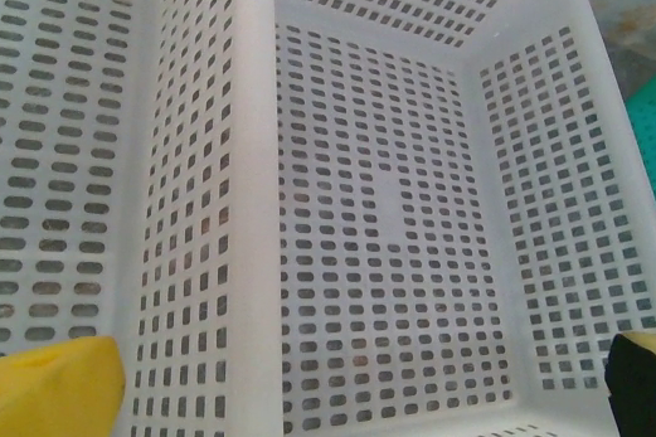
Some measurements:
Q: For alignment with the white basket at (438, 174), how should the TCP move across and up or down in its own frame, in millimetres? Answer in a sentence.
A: In gripper coordinates, pointing the fingers straight at the white basket at (438, 174) calls for a shift of 57 mm right and 87 mm down.
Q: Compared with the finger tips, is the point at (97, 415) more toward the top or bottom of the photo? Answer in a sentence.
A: The point at (97, 415) is closer to the bottom edge than the finger tips.
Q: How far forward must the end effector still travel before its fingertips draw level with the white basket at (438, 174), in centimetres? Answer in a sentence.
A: The approach-axis offset between the TCP and the white basket at (438, 174) is 26.4 cm.
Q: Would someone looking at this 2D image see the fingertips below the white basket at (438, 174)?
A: Yes.
